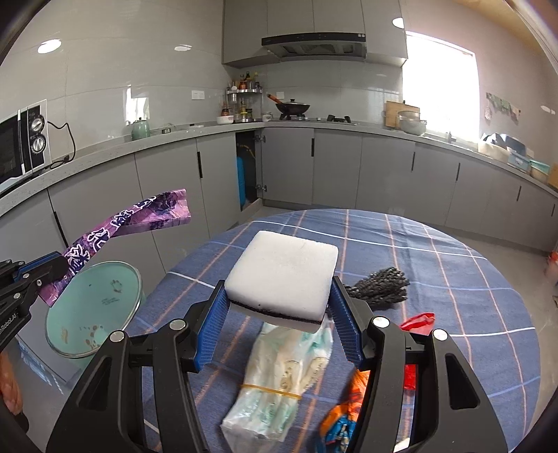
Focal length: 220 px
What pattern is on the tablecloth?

Plaid with coloured stripes

Estimate how far from the lens the dark underside near x=278, y=312 is. Give it in centimeters.

~10.1 centimetres.

Camera-to-red scrap near x=417, y=321 range (centimeters)?

~15.7 centimetres.

For this image, is the camera closer to the point near x=380, y=289 or not, when compared with the purple wrapper near x=133, y=223?

No.

How far does the blue plaid tablecloth near x=453, y=279 lie from the point of view of this shot (centimeters)?

~24.6 centimetres.

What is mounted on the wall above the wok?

A range hood

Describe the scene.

A robot's black grippers are working in a kitchen with grey cabinets along the walls. One gripper holds a white, faceted object over a table with a patterned cloth, and another at the left holds a crumpled purple strip. Crumpled wrappers and a dark bunched item lie on the table.

